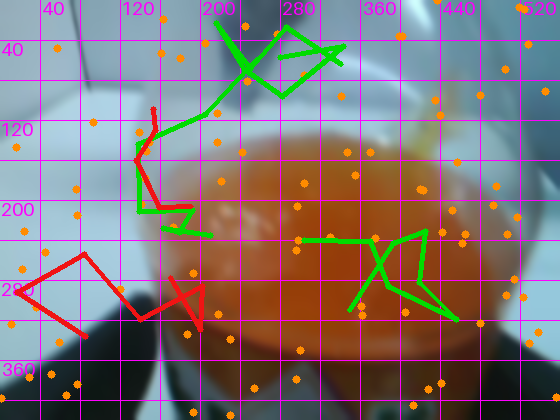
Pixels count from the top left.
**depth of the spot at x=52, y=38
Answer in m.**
0.557 metres

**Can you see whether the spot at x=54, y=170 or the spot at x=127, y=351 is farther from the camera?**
The spot at x=54, y=170

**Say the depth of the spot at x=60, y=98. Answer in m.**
0.581 metres

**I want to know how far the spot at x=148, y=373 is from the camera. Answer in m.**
0.110 metres

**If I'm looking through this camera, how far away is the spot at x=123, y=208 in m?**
0.344 metres

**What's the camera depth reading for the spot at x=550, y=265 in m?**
0.300 metres

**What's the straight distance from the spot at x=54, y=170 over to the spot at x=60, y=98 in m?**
0.231 metres

